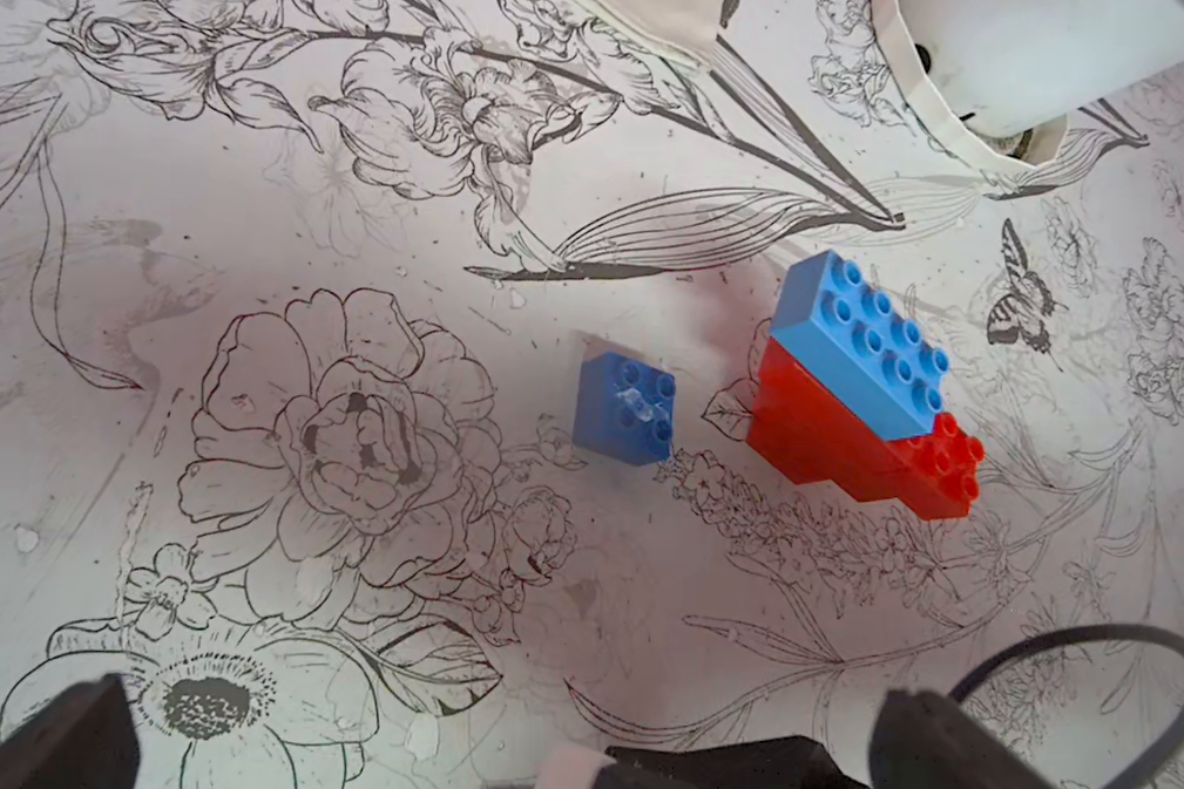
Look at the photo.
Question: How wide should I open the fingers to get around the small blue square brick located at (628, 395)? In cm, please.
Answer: 3.6 cm.

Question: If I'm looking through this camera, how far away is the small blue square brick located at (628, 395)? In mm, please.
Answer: 293 mm.

